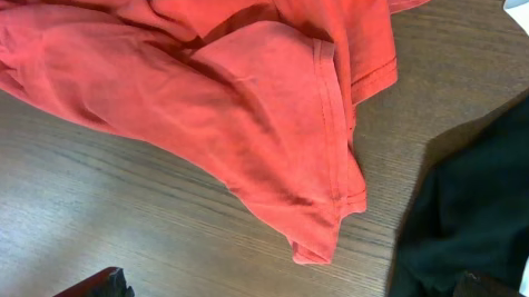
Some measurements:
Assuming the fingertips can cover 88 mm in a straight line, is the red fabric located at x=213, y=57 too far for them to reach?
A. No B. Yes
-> B.
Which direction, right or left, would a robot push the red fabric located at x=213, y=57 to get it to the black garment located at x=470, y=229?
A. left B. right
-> B.
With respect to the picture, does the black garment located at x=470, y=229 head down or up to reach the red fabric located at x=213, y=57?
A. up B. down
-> A.
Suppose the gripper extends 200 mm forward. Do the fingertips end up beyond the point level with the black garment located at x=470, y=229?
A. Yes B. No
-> A.
